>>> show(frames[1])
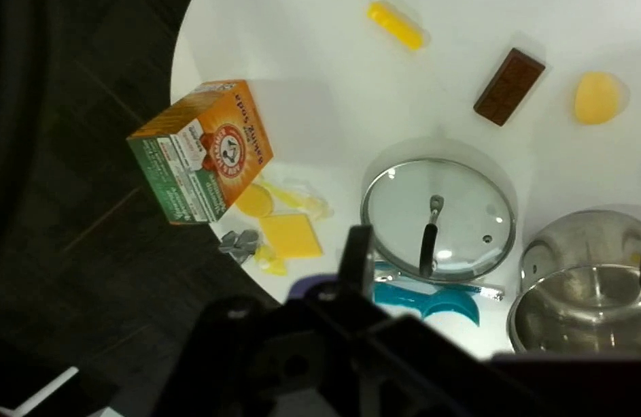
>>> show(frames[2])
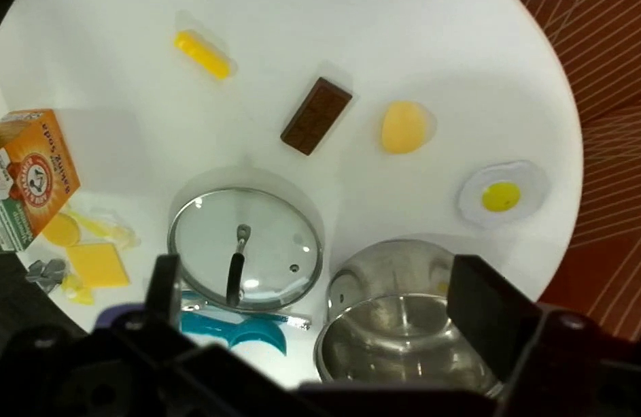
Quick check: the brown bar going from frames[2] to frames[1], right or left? Right.
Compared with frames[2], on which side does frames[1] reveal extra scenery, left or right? Left.
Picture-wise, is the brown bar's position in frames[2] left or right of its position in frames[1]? Left.
